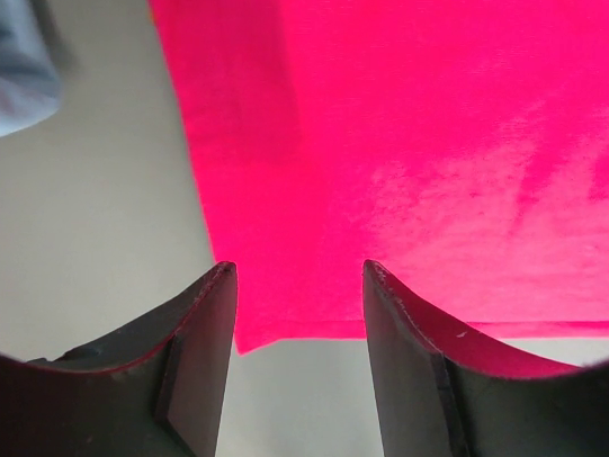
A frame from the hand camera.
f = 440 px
Pixel (140,196) — depth? Approximately 202 mm.
Range to pixel (261,43)? Maybe 153 mm.
What's the camera depth reading for pixel (448,287)? 211 mm from the camera.
Where along the depth axis is pixel (12,334), counting from the camera? Pixel (12,334) sits about 285 mm away.
From where this photo was taken, how far away is pixel (456,337)? About 84 mm.
